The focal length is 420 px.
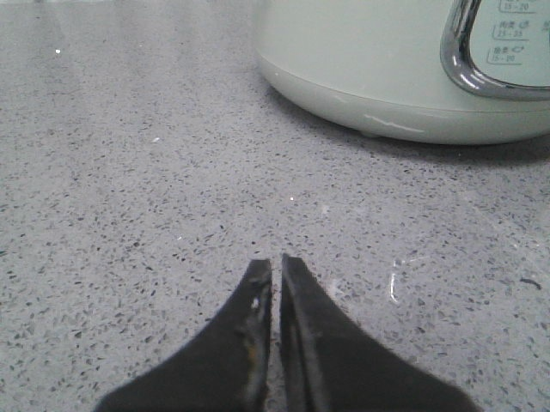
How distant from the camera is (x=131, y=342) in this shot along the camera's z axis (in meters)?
0.15

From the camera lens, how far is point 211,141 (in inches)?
10.68

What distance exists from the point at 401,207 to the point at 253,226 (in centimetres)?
7.9

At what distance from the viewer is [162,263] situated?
7.14 inches

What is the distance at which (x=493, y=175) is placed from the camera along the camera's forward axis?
25.1 centimetres

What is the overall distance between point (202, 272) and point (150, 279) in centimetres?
2.1

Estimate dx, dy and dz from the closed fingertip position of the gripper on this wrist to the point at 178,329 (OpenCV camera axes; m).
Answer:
(-0.035, 0.018, 0.039)

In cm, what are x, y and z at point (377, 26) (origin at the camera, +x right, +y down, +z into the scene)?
(5.1, -8.2, 21.4)

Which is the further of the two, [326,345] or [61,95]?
[61,95]

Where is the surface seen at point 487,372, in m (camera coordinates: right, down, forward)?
(0.073, 0.063, 0.147)

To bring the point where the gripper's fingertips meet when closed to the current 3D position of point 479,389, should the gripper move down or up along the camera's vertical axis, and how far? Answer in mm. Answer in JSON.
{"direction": "down", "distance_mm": 33}

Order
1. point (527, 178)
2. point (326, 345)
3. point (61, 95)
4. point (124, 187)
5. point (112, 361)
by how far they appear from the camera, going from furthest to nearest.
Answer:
point (61, 95), point (527, 178), point (124, 187), point (112, 361), point (326, 345)

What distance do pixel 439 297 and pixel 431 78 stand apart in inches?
4.33

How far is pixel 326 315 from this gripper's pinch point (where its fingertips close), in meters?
0.04

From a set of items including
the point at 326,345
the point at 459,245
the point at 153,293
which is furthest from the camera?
the point at 459,245

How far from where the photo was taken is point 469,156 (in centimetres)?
26.6

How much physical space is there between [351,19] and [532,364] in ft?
0.56

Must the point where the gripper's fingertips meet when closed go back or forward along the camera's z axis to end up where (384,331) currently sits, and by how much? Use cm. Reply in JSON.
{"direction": "forward", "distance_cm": 4.2}

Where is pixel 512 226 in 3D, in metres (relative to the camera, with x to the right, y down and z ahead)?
(0.119, 0.019, 0.214)

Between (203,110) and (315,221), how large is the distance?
0.14 meters

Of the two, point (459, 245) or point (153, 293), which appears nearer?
point (153, 293)

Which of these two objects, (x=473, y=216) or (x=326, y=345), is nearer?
(x=326, y=345)

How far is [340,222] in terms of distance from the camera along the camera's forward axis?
21.0 cm

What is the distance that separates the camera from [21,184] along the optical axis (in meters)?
0.22

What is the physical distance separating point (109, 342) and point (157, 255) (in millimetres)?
44

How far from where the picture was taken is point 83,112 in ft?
0.97

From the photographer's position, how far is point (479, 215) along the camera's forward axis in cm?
22.1
